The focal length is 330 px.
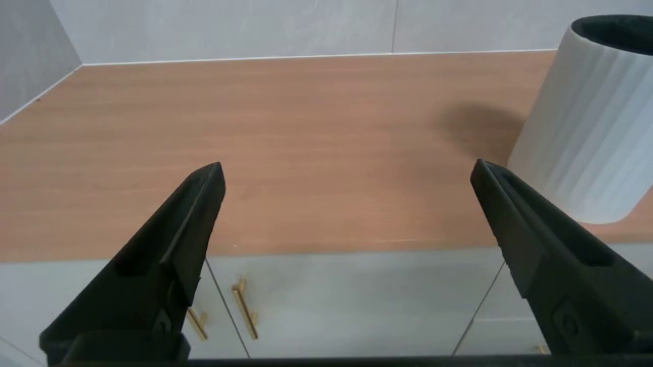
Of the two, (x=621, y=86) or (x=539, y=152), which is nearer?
(x=621, y=86)

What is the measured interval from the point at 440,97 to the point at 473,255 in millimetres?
357

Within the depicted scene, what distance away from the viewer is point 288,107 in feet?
1.969

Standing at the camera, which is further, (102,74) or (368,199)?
(102,74)

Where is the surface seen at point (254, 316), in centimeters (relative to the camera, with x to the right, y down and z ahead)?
(-10.2, 18.5, 46.8)

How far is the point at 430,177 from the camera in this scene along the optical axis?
1.444 feet

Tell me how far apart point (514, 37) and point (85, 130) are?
0.935 meters

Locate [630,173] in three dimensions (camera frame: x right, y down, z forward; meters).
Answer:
(0.292, -0.013, 0.313)

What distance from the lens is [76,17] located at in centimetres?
72.6

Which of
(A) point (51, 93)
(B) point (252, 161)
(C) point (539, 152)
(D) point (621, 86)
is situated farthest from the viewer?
(A) point (51, 93)

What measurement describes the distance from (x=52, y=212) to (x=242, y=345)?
0.341 metres

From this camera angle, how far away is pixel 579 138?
32.6cm

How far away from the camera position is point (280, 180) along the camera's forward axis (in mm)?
444

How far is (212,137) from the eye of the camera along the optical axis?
20.83 inches

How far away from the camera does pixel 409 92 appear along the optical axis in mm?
637

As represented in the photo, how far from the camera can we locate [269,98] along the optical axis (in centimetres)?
63.0

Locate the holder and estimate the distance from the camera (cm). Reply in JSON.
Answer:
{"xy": [598, 121], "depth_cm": 30.7}

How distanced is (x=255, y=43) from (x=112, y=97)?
33.0cm
